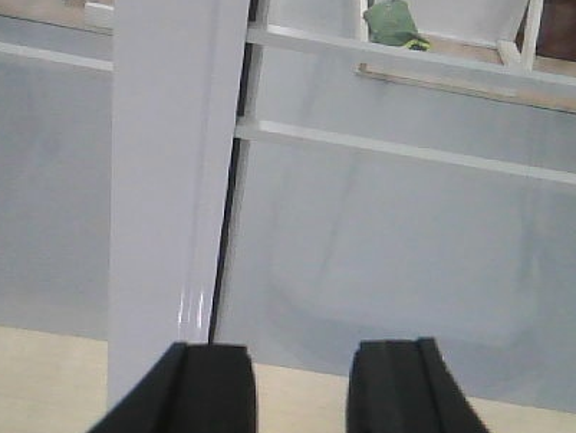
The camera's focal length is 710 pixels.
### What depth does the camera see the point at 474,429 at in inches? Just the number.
3.6

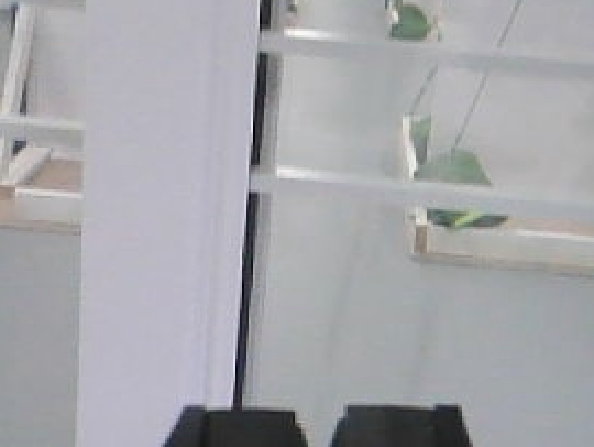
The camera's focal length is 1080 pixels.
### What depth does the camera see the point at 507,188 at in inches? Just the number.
20.0

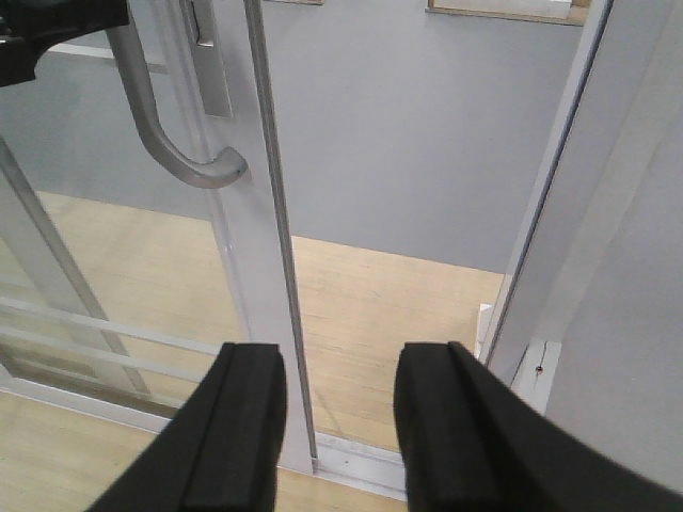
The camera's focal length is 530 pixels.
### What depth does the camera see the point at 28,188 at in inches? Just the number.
26.1

